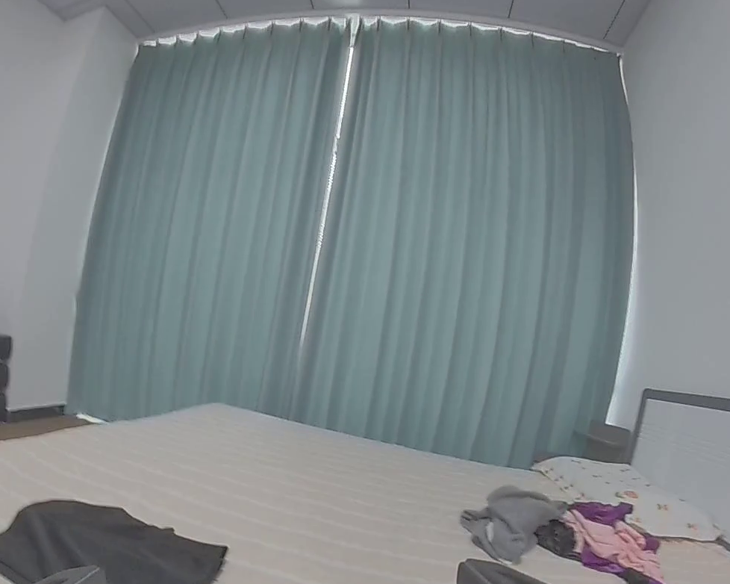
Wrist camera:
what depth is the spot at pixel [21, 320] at It's about 1.767 m away.
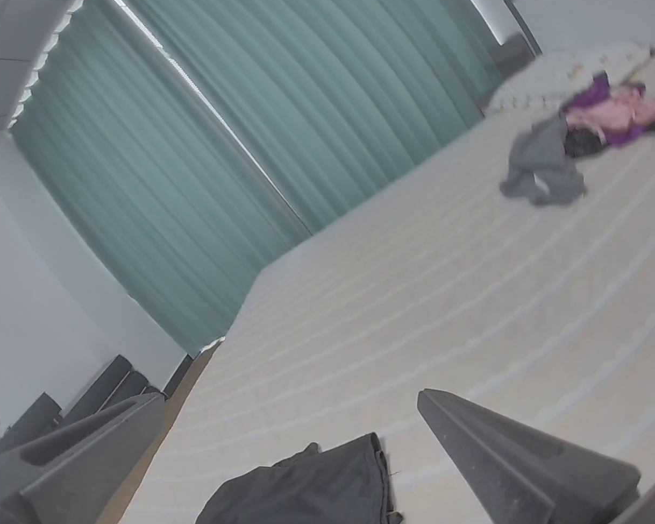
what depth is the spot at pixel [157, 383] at It's about 1.938 m away.
